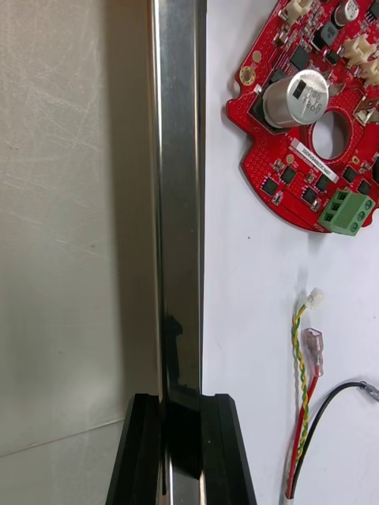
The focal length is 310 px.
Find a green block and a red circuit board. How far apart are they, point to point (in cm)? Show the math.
Green block: pixel (345, 213), depth ≈ 12.6 cm
Red circuit board: pixel (266, 155), depth ≈ 12.4 cm
Offset across the image ≈ 4.0 cm
Depth offset = 12.6 - 12.4 = 0.2 cm
Total distance = √(offset across the image² + depth offset²) = √(4.0² + 0.2²) = 4.0 cm
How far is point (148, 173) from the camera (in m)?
0.105
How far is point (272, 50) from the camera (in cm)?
11.6
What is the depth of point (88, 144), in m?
0.096
